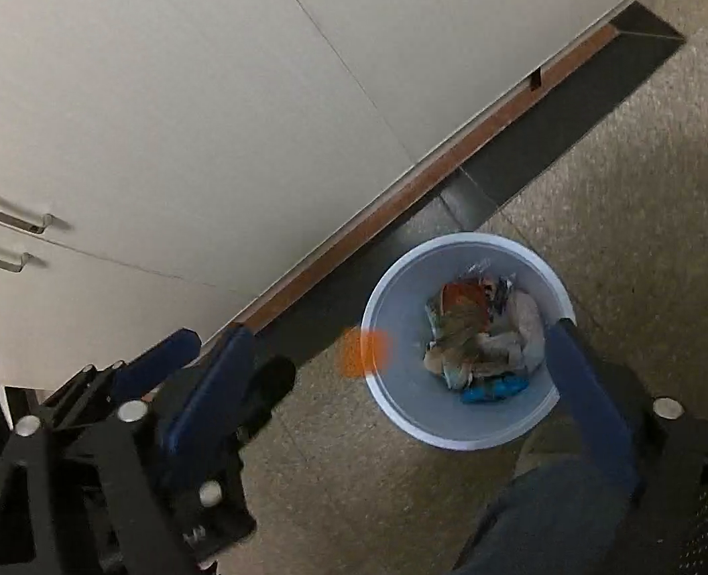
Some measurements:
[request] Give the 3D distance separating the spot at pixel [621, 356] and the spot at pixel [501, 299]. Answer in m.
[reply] 0.242 m
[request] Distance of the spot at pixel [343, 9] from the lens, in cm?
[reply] 34.6 cm
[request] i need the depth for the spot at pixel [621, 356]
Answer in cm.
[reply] 58.4 cm
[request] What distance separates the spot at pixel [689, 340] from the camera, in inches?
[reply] 20.9 in
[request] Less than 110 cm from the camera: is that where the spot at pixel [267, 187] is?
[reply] yes
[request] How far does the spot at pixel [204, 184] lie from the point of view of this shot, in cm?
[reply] 46.3 cm
